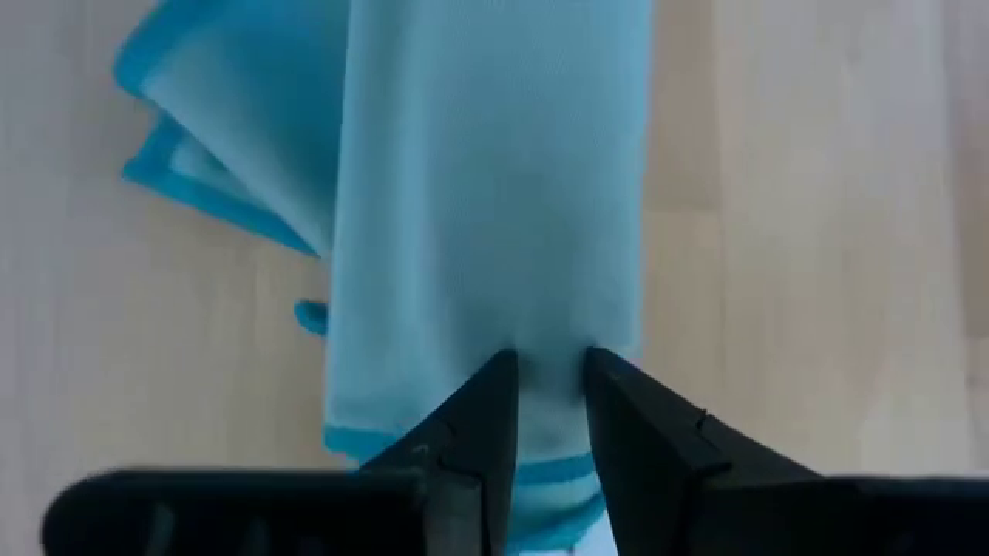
Input: tcp to the light blue towel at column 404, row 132 along the approach axis, how far
Output: 2.3 cm
Input: If the end effector should aim straight at the light blue towel, what in-plane move is needed?
Output: Left 3.2 cm, up 4.9 cm
